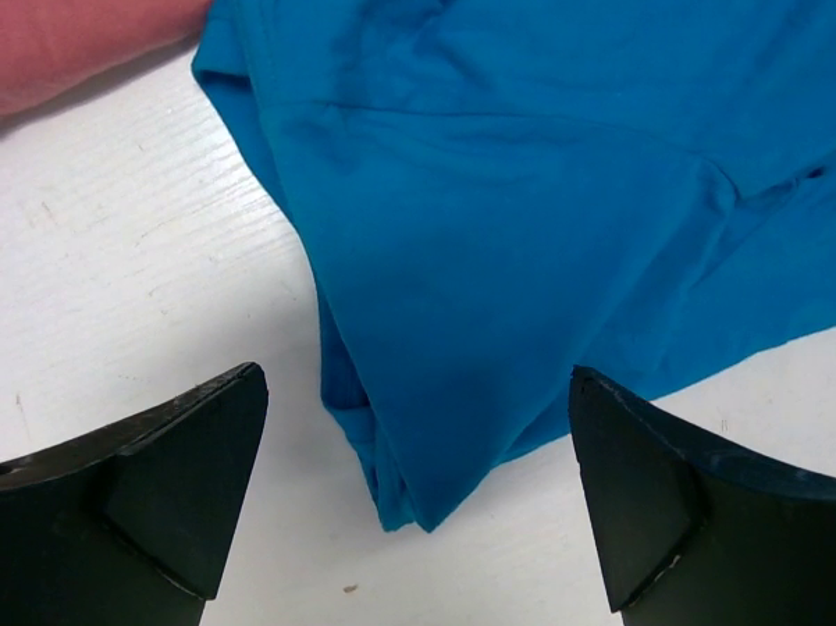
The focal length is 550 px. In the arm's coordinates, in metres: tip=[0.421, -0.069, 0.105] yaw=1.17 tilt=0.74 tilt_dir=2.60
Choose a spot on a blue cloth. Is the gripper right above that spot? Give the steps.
Blue cloth: at (533, 178)
Spot straight below the gripper: (399, 330)
Offset right in the image ≈ 0.053 m
Offset up in the image ≈ 0.059 m
Image right, in the arm's axes = (cos(yaw), sin(yaw)) = (cos(1.17), sin(1.17)) = (0.390, 0.921)
Image up, in the arm's axes = (-sin(yaw), cos(yaw)) = (-0.921, 0.390)
Move = offset right × image right + offset up × image up = 0.053 × (0.390, 0.921) + 0.059 × (-0.921, 0.390) = (-0.034, 0.072) m
Goal = tip + move = (0.421, -0.069) + (-0.034, 0.072) = (0.387, 0.003) m
Distance to move = √((-0.034)² + 0.072²) = 0.080 m
Lined up (within 0.02 m)? 0.080 ≥ 0.02, so no
